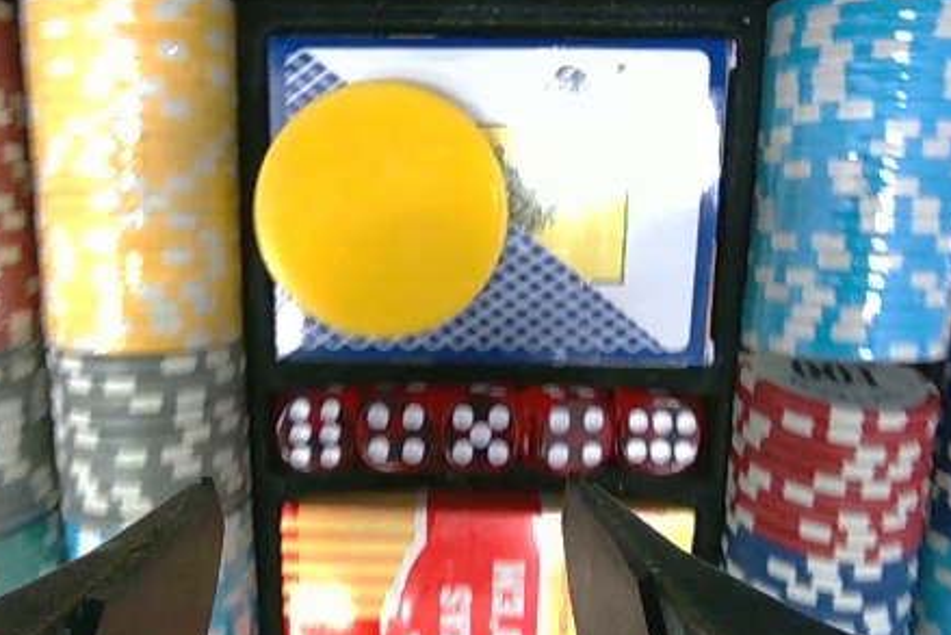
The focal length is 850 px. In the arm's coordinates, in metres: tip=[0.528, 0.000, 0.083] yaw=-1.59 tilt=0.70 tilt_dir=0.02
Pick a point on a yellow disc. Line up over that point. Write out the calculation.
Yellow disc: at (380, 213)
Going straight down, the gripper lands at: (402, 452)
Error right in the image ≈ -0.004 m
Error up in the image ≈ 0.051 m
Image right, in the arm's axes = (cos(yaw), sin(yaw)) = (cos(-1.59), sin(-1.59)) = (-0.019, -1.000)
Image up, in the arm's axes = (-sin(yaw), cos(yaw)) = (1.000, -0.019)
Move = error right × image right + error up × image up = -0.004 × (-0.019, -1.000) + 0.051 × (1.000, -0.019) = (0.051, 0.003) m
Target = tip + move = (0.528, 0.000) + (0.051, 0.003) = (0.579, 0.003) m
Distance to move = √(0.051² + 0.003²) = 0.051 m
Lined up to begin with (within 0.02 m)? 0.051 ≥ 0.02, so no
